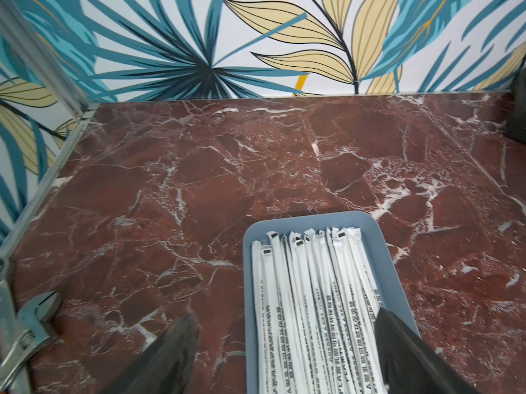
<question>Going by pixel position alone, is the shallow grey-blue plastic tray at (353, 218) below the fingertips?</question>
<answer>No.</answer>
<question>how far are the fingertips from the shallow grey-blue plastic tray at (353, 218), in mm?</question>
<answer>247 mm away.</answer>
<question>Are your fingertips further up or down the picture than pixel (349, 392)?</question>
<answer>In the picture, the fingertips appear further up.</answer>
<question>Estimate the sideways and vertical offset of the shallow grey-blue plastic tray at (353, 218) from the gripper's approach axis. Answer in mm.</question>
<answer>The gripper should go 98 mm to the right and 84 mm down.</answer>
